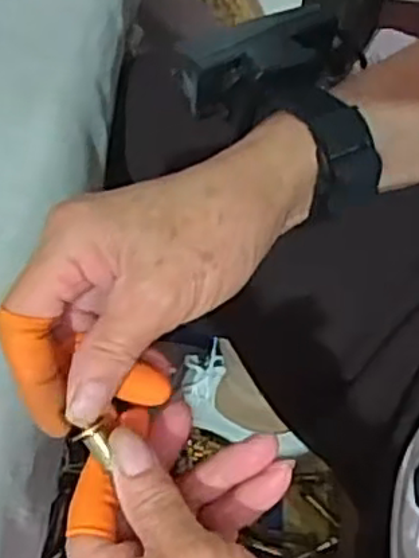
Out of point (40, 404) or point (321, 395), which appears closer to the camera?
point (40, 404)

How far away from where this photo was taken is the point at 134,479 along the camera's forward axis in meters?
0.301

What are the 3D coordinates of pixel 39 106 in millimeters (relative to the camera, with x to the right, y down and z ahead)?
(-97, -98, 445)

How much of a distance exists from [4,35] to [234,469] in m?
0.292

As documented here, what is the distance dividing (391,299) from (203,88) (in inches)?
9.38

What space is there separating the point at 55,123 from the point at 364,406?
26.1 cm

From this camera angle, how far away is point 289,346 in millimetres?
543

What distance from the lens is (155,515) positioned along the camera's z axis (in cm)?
28.9

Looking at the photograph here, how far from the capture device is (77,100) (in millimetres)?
457

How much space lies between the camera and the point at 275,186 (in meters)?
0.303

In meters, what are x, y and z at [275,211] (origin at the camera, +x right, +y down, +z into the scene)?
(0.025, -0.026, 0.303)

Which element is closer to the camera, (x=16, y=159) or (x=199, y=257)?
(x=199, y=257)

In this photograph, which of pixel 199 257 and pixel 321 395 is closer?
pixel 199 257

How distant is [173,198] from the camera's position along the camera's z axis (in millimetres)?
295

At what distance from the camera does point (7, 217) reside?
0.407m

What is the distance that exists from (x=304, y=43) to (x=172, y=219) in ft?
0.335

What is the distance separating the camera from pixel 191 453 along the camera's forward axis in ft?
2.799

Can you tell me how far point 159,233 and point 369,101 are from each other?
0.108 meters

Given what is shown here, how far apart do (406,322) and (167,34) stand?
58.7 cm

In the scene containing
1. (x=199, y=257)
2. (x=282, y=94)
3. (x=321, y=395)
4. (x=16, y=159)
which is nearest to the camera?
(x=199, y=257)

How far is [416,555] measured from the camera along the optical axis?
39.8cm

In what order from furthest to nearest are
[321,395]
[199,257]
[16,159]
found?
[321,395], [16,159], [199,257]

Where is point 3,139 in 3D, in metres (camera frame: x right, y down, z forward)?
(-0.114, -0.078, 0.432)
